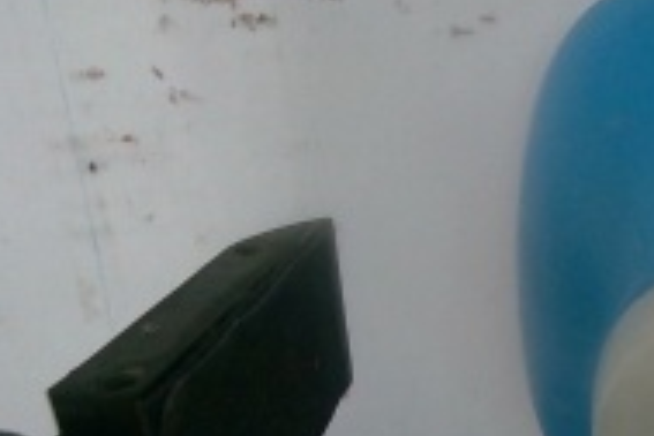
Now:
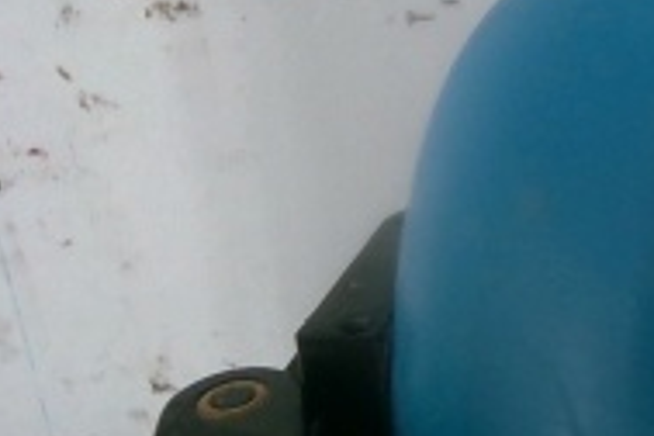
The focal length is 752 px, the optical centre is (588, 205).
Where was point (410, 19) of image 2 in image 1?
[453, 32]
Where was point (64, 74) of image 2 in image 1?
[157, 73]
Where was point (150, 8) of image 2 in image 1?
[235, 19]
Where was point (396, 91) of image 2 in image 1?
[439, 93]
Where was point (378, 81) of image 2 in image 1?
[425, 84]
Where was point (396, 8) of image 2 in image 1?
[442, 23]
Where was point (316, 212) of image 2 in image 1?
[367, 195]
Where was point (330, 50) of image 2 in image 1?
[385, 57]
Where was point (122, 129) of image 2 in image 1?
[205, 121]
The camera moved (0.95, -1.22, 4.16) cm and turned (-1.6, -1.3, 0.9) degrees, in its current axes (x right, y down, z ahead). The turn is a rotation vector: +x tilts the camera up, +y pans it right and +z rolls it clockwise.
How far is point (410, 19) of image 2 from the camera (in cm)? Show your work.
Match in image 1: (453, 32)
Lens distortion: small
Corrected for the turn = (453, 32) rotated by (1.6, 1.3, -0.9) degrees = (467, 12)
Shift in x = 467 − 410 = 57 px
Pixels from centre = 467 − 588 = -121 px
Depth = (focal length × move right − pixels from centre × move ahead) ÷ shift = (752 × 0.95 − (-121) × 4.16) ÷ 57 = (714.4 − (-503.36)) ÷ 57 = 1217.76 ÷ 57 = 21.4 cm
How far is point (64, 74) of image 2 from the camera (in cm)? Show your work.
Match in image 1: (157, 73)
Lens distortion: too large to triangulate
Depth ≈ 21.4 cm
